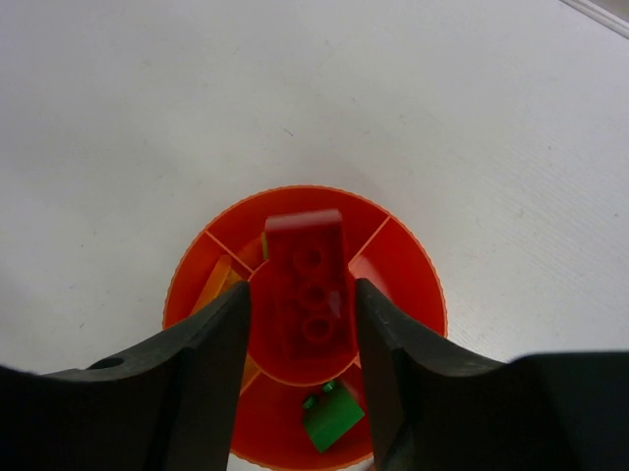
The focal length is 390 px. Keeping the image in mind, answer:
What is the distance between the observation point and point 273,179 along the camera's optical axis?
12.71 inches

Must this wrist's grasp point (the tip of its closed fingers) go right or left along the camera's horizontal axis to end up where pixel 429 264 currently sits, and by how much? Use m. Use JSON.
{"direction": "right", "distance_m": 0.066}

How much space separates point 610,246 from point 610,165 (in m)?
0.072

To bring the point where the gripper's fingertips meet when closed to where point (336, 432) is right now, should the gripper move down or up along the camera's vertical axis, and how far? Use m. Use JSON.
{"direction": "down", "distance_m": 0.085}

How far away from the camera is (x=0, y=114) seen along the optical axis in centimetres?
34.0

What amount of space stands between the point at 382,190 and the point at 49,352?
11.29 inches

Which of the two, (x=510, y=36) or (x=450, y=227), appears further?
(x=510, y=36)

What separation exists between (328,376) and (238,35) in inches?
12.66

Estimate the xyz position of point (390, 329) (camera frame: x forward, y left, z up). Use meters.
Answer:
(0.093, -0.018, -0.022)

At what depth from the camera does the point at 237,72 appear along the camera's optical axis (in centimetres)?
34.9

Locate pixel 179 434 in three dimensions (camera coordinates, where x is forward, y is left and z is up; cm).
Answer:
(7.1, 2.5, -3.6)

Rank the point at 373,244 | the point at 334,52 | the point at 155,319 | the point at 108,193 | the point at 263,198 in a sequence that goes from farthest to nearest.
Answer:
the point at 334,52 > the point at 108,193 > the point at 155,319 > the point at 373,244 > the point at 263,198

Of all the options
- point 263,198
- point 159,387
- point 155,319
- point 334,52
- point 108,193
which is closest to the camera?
point 159,387

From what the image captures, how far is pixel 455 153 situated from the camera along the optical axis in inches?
12.94

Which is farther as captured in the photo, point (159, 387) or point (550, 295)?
point (550, 295)

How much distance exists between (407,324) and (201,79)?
0.324 m

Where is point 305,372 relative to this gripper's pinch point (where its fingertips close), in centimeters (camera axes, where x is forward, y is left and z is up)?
(2.7, 0.0, -4.2)

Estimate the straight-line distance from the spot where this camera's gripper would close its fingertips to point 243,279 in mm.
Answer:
105

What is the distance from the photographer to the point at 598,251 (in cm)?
30.8

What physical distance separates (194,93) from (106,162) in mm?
96

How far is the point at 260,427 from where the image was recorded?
215 millimetres

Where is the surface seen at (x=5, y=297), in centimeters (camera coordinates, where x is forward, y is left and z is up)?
(30.0, 24.3, -4.7)

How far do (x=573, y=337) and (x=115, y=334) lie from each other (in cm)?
34.8

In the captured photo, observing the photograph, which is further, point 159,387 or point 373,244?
point 373,244

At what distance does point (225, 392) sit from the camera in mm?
106

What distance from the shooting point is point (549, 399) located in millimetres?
32

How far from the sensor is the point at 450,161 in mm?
327
